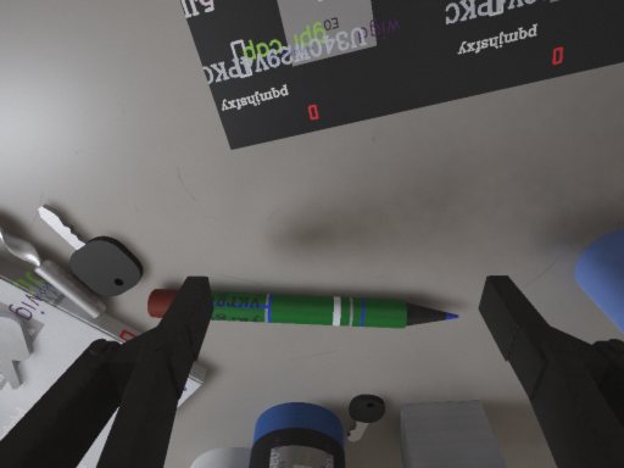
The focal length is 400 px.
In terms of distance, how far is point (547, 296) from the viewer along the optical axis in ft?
0.572

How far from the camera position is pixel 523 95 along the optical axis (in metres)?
0.133

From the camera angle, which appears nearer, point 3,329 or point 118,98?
point 118,98

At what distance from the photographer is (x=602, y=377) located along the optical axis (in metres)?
0.105

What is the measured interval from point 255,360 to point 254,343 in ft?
0.039

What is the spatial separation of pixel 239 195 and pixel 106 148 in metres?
0.051

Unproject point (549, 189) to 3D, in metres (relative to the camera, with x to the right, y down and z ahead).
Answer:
(0.089, -0.017, 0.149)

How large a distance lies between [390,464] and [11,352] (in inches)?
8.41

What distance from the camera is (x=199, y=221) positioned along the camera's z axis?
0.523ft

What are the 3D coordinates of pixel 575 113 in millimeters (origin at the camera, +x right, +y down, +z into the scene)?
(90, -41, 135)

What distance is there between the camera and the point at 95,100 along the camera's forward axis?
0.448ft

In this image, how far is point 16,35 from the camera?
5.01 inches

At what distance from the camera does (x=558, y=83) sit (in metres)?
0.130

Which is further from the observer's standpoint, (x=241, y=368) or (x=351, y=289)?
(x=241, y=368)

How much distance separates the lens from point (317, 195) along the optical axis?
153 millimetres

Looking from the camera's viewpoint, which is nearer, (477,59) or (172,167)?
(477,59)

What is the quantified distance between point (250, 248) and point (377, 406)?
0.113 meters
